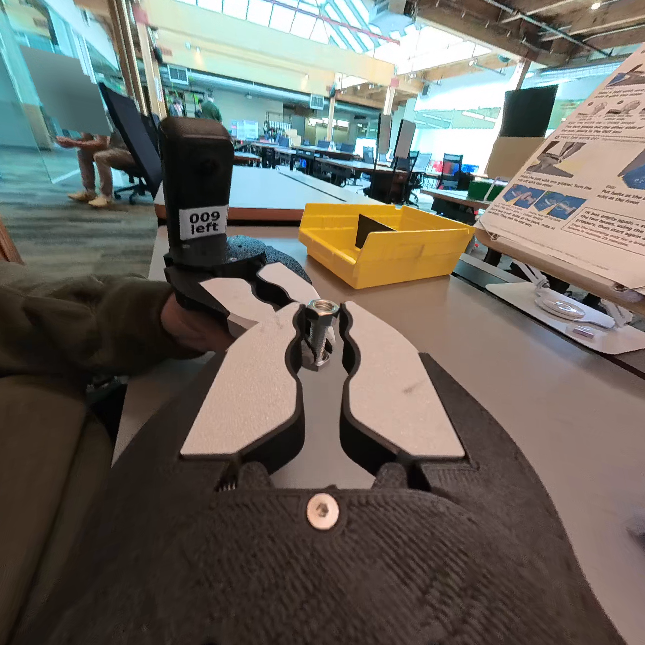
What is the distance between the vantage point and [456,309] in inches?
18.04

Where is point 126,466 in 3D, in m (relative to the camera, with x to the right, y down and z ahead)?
(-0.044, 0.032, 0.061)

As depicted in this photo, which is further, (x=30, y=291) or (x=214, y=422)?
(x=30, y=291)

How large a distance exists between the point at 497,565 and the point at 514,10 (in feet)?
23.782

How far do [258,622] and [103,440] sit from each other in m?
0.242

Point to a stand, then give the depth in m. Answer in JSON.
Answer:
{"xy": [575, 195], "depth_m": 0.402}

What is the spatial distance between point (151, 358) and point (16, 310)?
10.3cm

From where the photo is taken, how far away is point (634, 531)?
0.192 m

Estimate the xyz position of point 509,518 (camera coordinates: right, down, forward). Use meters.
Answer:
(0.036, 0.038, 0.053)

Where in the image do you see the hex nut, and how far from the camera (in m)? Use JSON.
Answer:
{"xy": [322, 310], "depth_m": 0.134}

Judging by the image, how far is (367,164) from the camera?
342.4 centimetres

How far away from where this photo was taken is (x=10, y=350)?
0.731 feet

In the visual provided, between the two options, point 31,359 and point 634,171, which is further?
point 634,171

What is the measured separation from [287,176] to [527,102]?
139.0 cm

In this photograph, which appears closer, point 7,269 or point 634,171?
point 7,269

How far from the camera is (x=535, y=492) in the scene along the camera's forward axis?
5.7 centimetres

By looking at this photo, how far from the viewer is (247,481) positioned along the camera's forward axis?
5.8 cm

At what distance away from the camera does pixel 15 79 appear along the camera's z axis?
3526 mm

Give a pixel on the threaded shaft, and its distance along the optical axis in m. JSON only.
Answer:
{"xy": [318, 337], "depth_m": 0.141}

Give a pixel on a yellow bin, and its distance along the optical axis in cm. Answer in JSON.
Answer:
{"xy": [380, 251], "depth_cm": 44.3}

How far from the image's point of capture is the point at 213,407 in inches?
2.94
